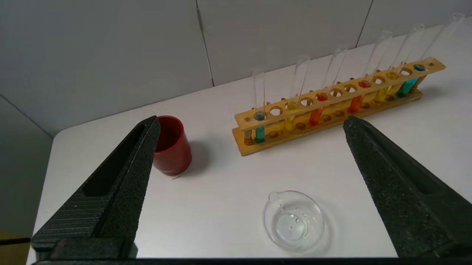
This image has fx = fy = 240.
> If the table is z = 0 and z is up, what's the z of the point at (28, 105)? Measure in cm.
approximately 9.1 cm
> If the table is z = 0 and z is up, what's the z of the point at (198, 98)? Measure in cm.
approximately 0.0 cm
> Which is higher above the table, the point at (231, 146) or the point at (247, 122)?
the point at (247, 122)
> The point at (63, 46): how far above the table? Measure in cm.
approximately 19.1 cm
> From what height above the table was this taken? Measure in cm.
approximately 40.1 cm
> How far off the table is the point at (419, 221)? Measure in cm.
approximately 32.2 cm
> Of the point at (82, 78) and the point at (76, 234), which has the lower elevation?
the point at (82, 78)
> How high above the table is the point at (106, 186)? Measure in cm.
approximately 33.1 cm
